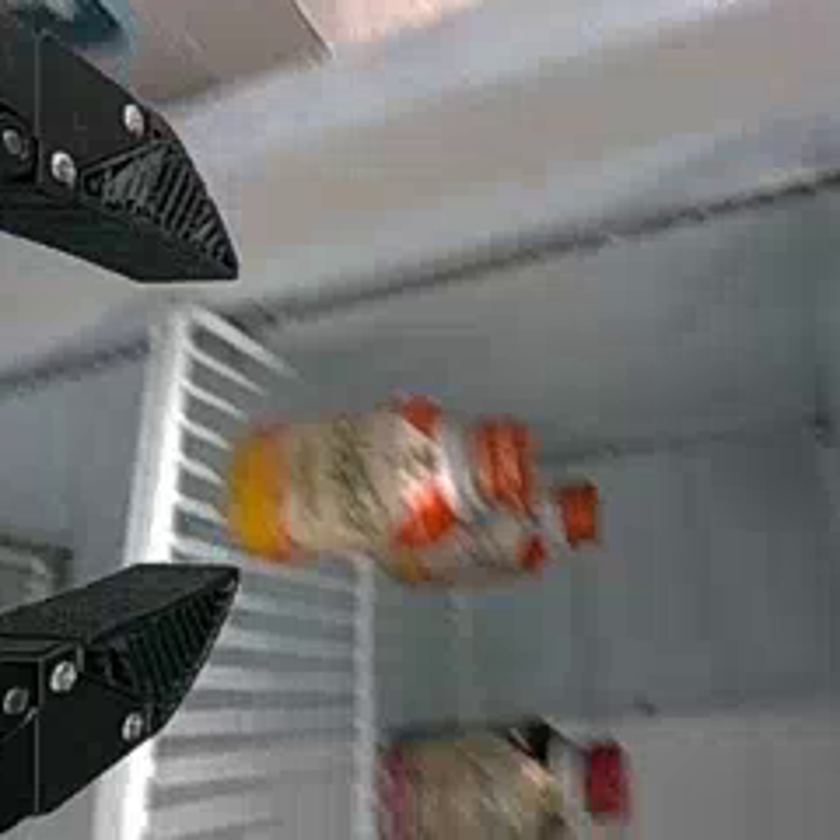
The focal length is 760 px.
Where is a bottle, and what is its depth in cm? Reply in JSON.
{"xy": [358, 481], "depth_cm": 30.7}
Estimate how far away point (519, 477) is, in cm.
31.3
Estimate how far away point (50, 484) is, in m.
0.67
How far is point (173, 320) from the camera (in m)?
0.32
